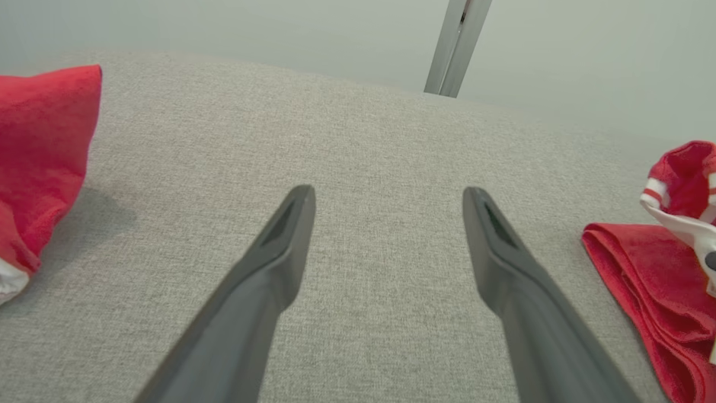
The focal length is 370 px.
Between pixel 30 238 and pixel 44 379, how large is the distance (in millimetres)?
63

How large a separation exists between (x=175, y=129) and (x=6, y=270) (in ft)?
0.52

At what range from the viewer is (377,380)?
181mm

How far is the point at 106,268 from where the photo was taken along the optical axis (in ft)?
0.65

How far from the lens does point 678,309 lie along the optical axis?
0.669 ft

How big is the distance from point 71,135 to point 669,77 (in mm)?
1002

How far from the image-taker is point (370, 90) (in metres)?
0.43

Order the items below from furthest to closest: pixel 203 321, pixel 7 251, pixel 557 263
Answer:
pixel 557 263 → pixel 7 251 → pixel 203 321

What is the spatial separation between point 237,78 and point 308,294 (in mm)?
277

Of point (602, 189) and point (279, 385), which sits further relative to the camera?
point (602, 189)

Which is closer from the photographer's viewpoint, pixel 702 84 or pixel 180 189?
pixel 180 189

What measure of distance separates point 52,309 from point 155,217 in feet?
0.22

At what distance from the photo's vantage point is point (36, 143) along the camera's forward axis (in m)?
0.16

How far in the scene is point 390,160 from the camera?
308 millimetres

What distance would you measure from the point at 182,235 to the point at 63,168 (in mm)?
67

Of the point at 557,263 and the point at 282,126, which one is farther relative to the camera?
the point at 282,126

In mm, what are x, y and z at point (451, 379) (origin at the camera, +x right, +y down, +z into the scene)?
(47, 89, 187)

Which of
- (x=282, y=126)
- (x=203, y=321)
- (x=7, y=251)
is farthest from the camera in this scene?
(x=282, y=126)

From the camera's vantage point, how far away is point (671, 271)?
226 millimetres

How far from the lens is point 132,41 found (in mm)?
719

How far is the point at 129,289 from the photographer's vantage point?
19.3 centimetres

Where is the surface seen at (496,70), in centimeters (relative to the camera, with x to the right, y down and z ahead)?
(28.7, -27.2, 73.4)

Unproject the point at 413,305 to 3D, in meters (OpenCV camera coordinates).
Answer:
(0.031, 0.059, 0.211)
